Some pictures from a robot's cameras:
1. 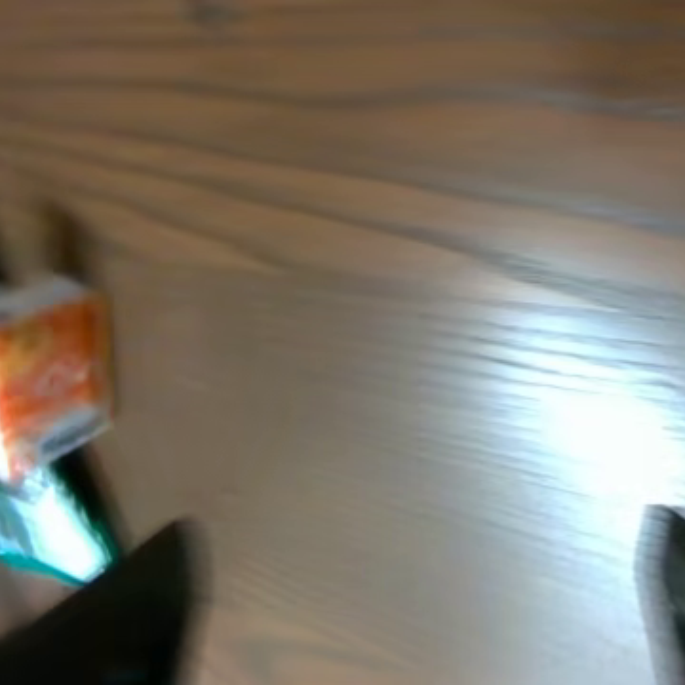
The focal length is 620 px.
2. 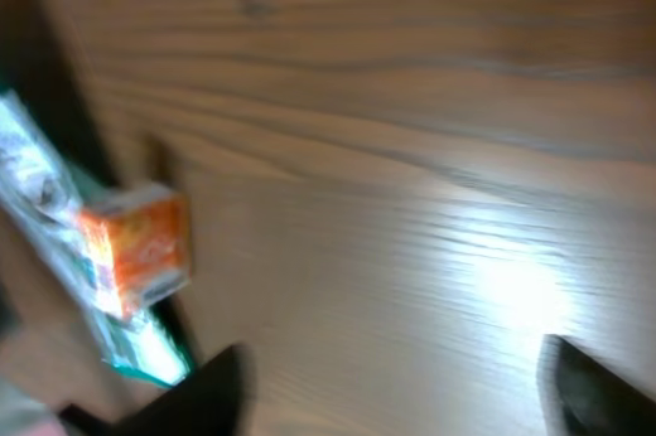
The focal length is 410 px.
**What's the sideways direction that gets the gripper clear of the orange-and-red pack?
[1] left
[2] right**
[2] right

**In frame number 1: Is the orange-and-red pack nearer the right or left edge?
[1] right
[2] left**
[2] left

